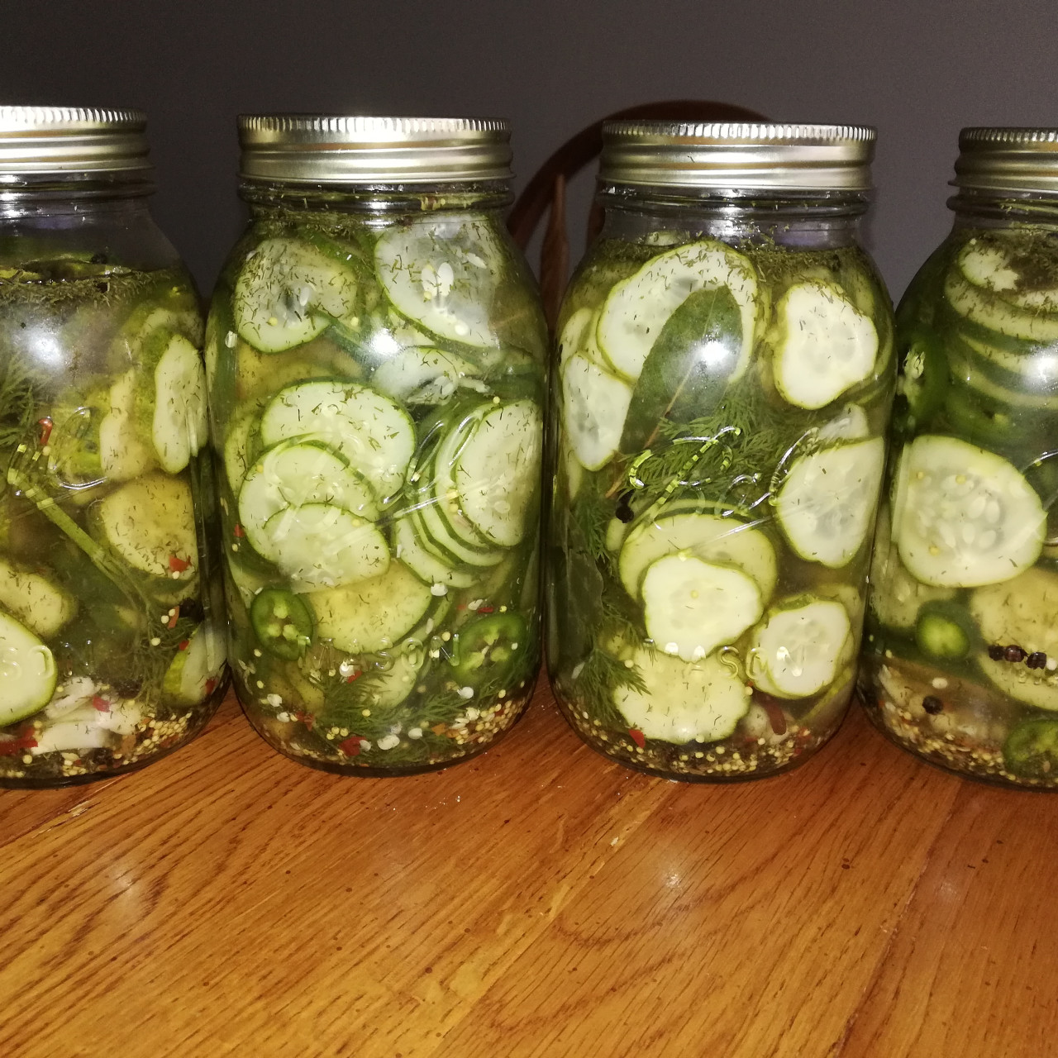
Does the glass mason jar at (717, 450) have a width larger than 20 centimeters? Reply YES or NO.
NO.
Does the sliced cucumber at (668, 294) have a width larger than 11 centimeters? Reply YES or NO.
NO.
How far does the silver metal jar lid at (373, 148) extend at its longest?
7.1 centimeters.
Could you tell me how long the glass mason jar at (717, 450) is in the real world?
18.3 centimeters.
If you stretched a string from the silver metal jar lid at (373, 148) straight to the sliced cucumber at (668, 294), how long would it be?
8.8 centimeters.
